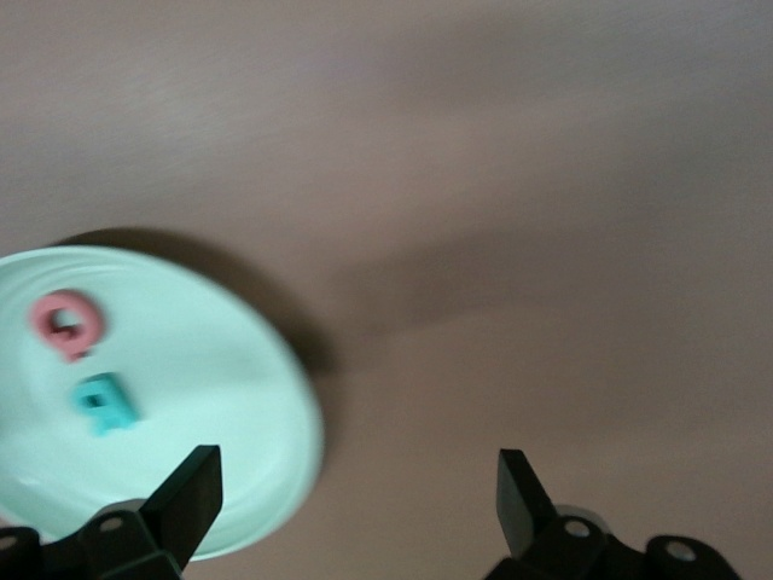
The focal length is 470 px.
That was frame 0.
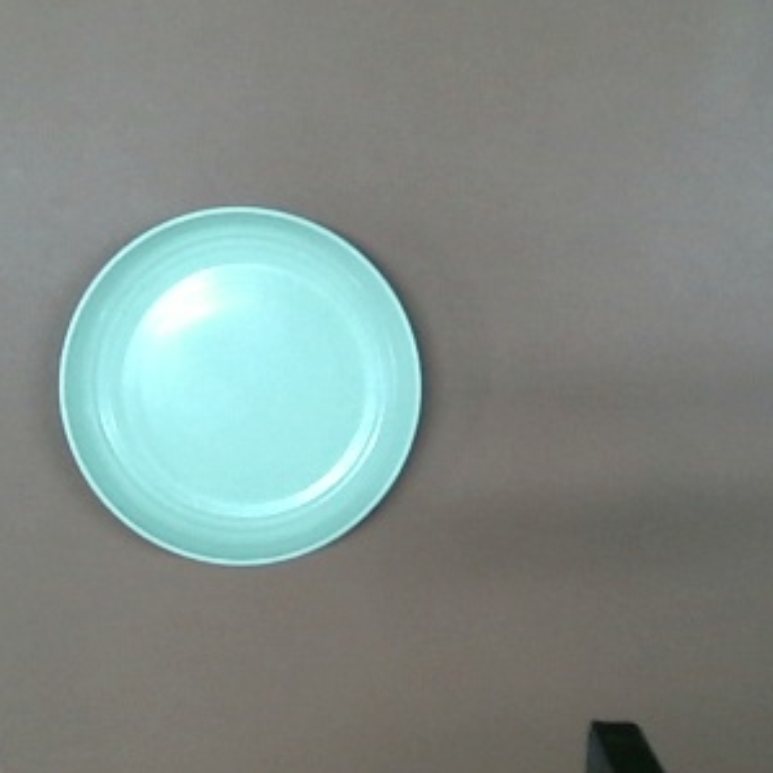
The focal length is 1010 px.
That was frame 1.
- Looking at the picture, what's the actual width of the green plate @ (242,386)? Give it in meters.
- 0.201 metres
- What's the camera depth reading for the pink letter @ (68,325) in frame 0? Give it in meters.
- 0.237 metres
